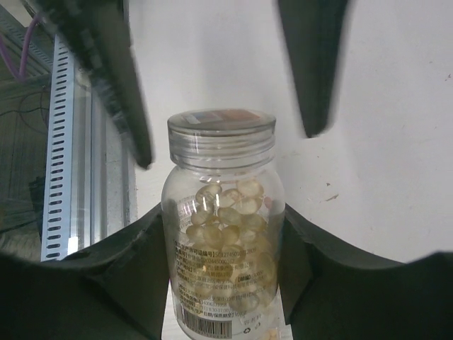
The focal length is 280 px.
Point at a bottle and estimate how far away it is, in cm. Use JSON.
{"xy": [222, 203], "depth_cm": 9.1}
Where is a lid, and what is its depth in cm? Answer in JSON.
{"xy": [224, 138], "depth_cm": 8.5}
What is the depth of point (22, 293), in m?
0.04
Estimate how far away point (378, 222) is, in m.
0.30
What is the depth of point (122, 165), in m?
0.36
